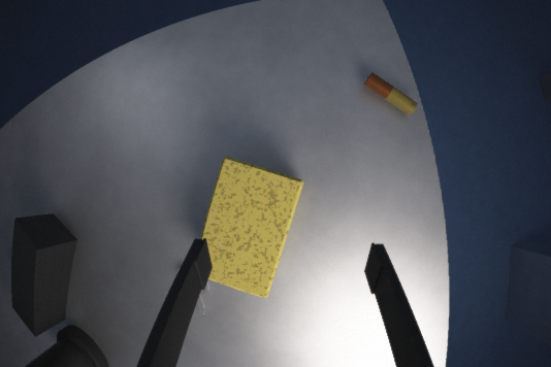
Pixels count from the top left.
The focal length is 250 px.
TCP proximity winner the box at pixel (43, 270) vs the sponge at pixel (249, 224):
the sponge
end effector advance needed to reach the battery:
132 millimetres
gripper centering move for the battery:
right: 86 millimetres; up: 59 millimetres
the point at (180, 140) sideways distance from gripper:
left: 100 millimetres
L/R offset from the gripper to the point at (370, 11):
right: 83 millimetres
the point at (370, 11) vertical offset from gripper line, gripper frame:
up: 146 millimetres
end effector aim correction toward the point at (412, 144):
right: 111 millimetres; up: 15 millimetres
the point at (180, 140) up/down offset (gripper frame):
up: 20 millimetres
